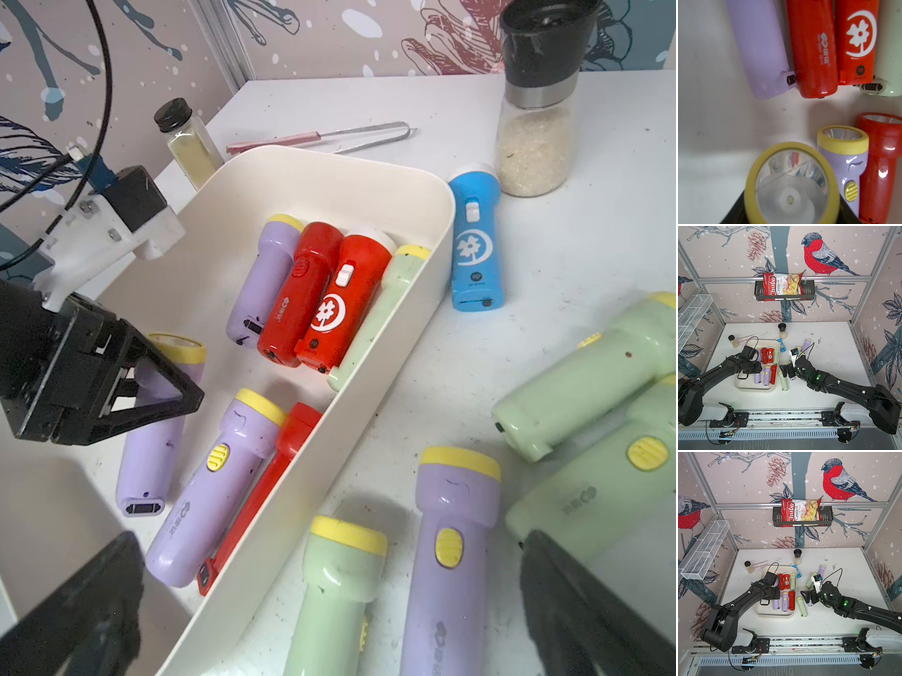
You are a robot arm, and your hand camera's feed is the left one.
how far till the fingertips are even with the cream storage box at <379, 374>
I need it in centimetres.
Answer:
15.0cm from the fingertips.
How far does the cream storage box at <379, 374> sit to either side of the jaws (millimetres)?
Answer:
30mm to the right, approximately.
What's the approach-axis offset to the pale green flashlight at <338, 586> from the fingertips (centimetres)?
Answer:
That'd be 6.0cm.
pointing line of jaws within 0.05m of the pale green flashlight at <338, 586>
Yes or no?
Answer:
no
